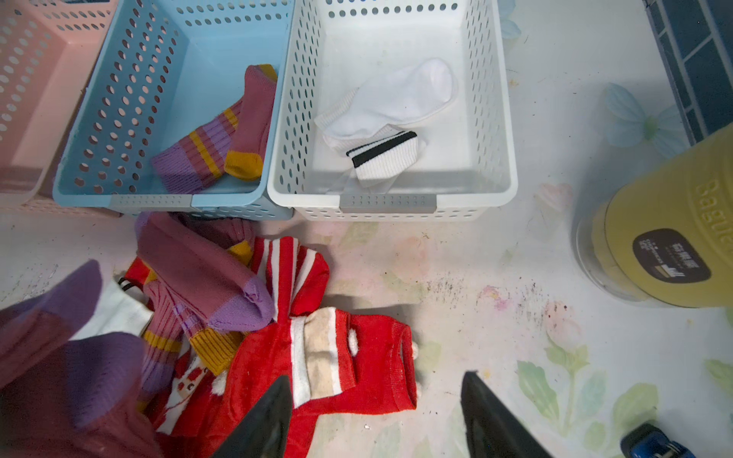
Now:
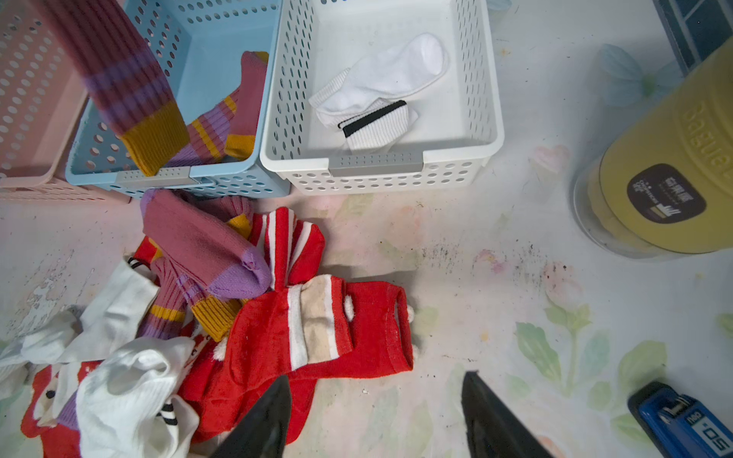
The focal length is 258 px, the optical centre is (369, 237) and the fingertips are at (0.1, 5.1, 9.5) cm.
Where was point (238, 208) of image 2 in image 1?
[240, 233]
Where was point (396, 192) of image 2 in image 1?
[402, 222]
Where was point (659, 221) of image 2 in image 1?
[662, 279]
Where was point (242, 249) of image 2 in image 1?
[244, 280]
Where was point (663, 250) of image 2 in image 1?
[662, 302]
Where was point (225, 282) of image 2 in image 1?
[226, 315]
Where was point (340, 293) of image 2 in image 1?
[345, 327]
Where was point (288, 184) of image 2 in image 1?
[292, 210]
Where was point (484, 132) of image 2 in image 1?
[496, 174]
